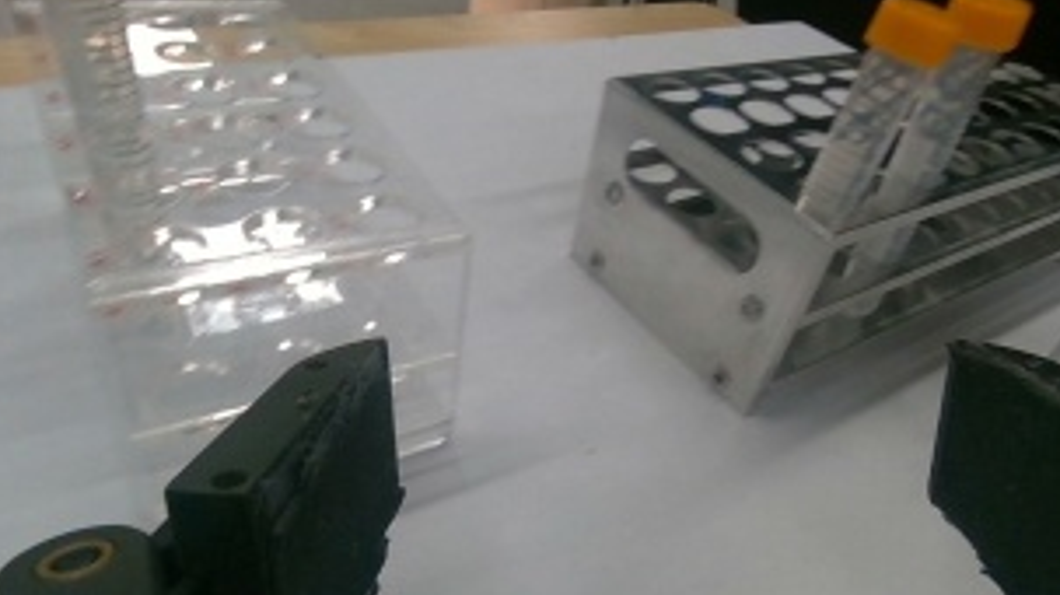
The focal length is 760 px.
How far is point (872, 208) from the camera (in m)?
0.22
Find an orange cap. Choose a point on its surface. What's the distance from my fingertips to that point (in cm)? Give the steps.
Where the fingertips would meet: pixel (654, 387), depth ≈ 11.2 cm
Orange cap: pixel (911, 33), depth ≈ 18.7 cm
Ahead = object depth − fingertip depth = 18.7 − 11.2 = 7.5 cm
Right of the fingertips ≈ 7.1 cm
Down from the fingertips ≈ -8.7 cm
Distance = √(ahead² + right² + down²) = √(7.5² + 7.1² + (-8.7)²) = 13.5 cm
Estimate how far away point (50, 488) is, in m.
0.19
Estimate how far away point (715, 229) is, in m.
0.25
